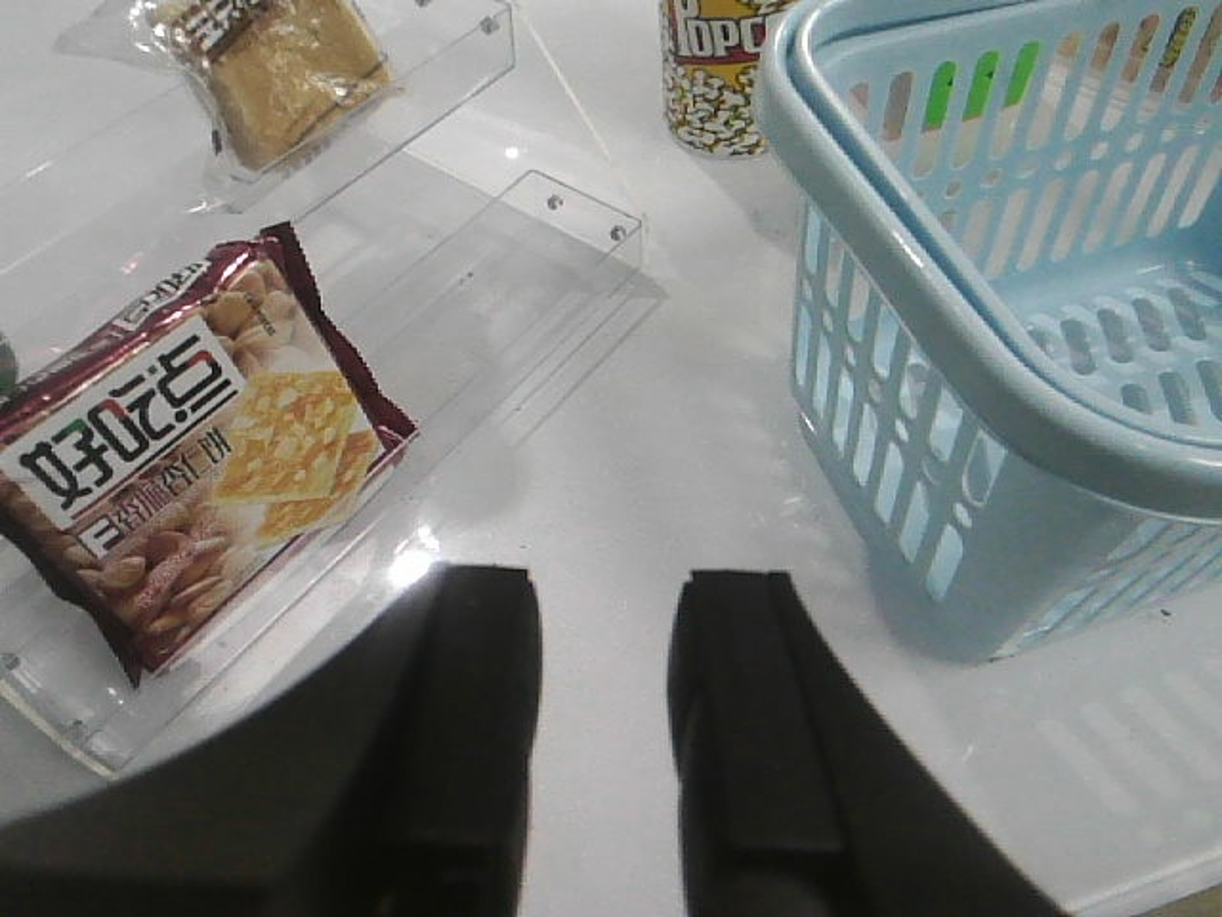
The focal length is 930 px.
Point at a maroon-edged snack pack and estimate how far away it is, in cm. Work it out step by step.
Pixel: (214, 428)
Edges: (104, 327), (282, 547)
Apparent size = √((282 − 104)² + (547 − 327)²) = 283 px
Physical size ≈ 10.9 cm
Distance from the camera = focal length × physical size ÷ apparent size = 930 × 10.9 ÷ 283 = 35.8 cm
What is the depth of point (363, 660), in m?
0.091
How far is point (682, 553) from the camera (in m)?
0.414
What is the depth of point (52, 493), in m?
0.312
